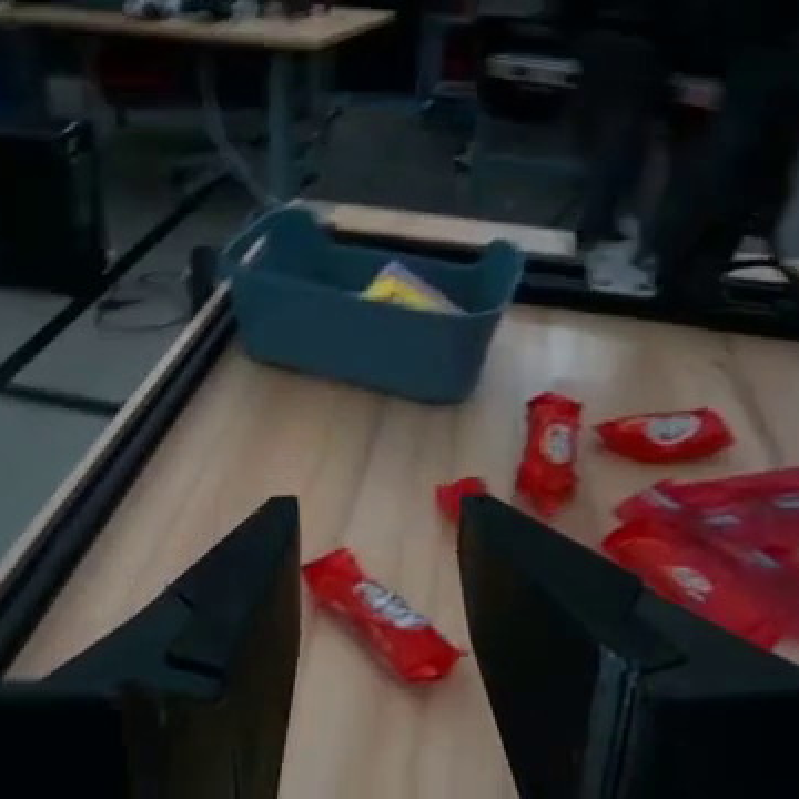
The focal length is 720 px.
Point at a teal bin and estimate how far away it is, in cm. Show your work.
Location: (400, 351)
Edges: (232, 283), (495, 327)
Span in the image = √((495 - 232)² + (327 - 283)²) = 267 px
True span ≈ 17.9 cm
Distance from the camera = focal length · true span / span in the image = 720 · 17.9 / 267 = 48.3 cm
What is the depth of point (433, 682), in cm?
32.7
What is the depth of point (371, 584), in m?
0.351
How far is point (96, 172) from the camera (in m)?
2.358
